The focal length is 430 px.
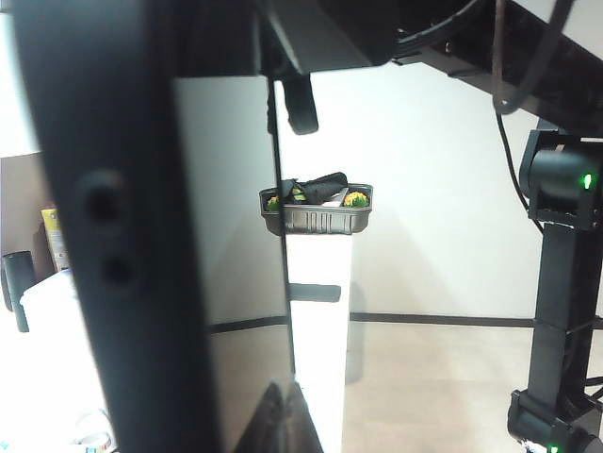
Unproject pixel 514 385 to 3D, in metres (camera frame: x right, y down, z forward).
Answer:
(0.905, 0.696, 1.898)

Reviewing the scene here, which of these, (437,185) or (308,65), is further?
(437,185)

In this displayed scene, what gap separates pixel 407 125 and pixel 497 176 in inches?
19.87

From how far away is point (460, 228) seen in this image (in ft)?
7.198

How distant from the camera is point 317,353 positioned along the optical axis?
79.8 cm

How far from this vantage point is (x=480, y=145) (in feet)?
6.688

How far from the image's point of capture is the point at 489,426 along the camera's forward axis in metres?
1.649

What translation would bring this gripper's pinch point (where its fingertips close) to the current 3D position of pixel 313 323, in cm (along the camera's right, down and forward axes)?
(1.7, 16.7, 82.3)

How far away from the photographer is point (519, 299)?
2.289 metres

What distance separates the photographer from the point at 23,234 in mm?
913

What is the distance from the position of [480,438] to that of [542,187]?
1.516 meters

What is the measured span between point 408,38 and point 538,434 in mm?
404

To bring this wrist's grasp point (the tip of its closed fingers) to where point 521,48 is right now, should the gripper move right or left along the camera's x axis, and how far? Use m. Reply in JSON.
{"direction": "right", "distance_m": 0.149}

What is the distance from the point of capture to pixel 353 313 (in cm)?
242.2

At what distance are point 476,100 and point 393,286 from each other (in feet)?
3.362

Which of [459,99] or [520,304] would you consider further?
[520,304]

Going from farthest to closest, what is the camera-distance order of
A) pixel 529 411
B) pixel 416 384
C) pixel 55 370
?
pixel 416 384 > pixel 55 370 > pixel 529 411

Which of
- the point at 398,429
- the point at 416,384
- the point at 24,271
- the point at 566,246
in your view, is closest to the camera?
the point at 566,246

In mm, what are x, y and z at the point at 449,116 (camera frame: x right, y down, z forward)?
(657, -520, 2010)

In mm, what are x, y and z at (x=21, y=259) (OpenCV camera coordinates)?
(-601, 65, 896)

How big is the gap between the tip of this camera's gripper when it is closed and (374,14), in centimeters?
10.4

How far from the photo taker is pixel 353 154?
211.2 centimetres

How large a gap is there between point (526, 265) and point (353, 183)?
0.996 metres

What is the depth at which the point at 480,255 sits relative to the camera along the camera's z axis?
7.323ft

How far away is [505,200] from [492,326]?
726 millimetres

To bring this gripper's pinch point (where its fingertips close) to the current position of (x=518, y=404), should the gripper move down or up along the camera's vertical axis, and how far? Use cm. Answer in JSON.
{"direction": "down", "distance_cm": 14.3}

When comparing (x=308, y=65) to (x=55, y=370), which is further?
(x=55, y=370)
